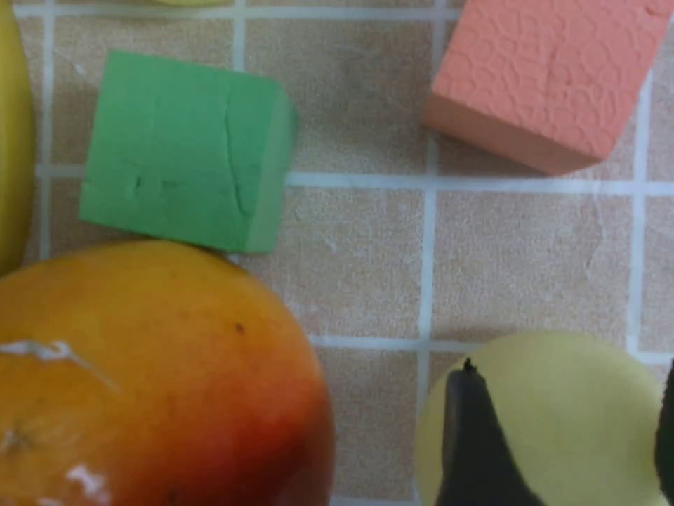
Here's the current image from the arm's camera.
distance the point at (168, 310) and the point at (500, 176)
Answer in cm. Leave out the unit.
9.1
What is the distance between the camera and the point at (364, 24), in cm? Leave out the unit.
16.0
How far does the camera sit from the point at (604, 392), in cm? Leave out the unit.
12.0
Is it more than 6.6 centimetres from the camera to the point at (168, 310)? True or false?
true
